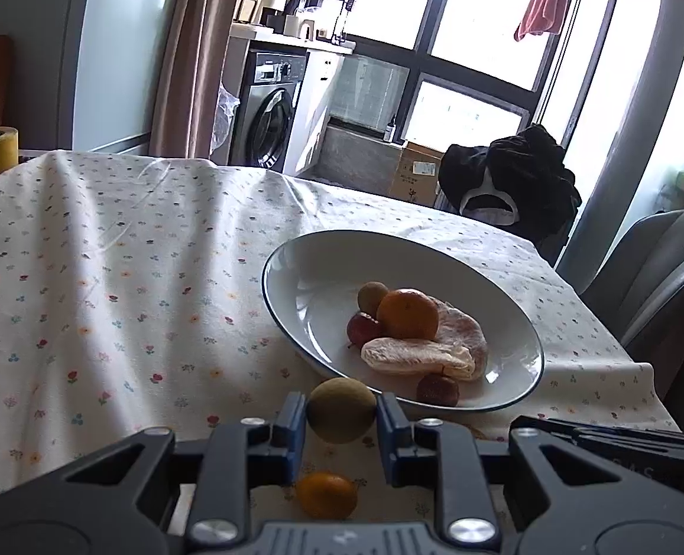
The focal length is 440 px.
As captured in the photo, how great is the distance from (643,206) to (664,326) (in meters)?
0.521

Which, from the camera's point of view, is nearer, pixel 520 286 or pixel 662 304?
pixel 520 286

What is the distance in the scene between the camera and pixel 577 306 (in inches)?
18.82

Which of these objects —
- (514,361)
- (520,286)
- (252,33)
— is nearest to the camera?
(514,361)

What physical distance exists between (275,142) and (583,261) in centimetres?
147.9

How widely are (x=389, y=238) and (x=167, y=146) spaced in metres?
1.058

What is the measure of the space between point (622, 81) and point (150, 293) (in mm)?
1809

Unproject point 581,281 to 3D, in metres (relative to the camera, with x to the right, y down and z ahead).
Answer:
(0.787, 0.007, 1.295)

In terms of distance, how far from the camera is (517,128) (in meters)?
2.633

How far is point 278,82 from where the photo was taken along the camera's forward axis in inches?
71.46

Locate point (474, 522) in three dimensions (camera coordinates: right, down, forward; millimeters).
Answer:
(21, 38, 59)

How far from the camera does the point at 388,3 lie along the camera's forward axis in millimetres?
2510

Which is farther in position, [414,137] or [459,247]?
[414,137]

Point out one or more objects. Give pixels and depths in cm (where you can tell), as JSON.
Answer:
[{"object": "small orange", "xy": [326, 495], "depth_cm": 18.2}, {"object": "round brown-green fruit", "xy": [340, 417], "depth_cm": 13.3}, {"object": "white bowl", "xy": [289, 265], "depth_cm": 32.2}, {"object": "grey chair", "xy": [662, 277]}]

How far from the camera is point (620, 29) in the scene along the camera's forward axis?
1390mm

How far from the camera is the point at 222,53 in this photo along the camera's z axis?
119.9 cm

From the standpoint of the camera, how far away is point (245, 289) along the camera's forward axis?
334mm

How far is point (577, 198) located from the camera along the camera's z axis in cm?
123.5
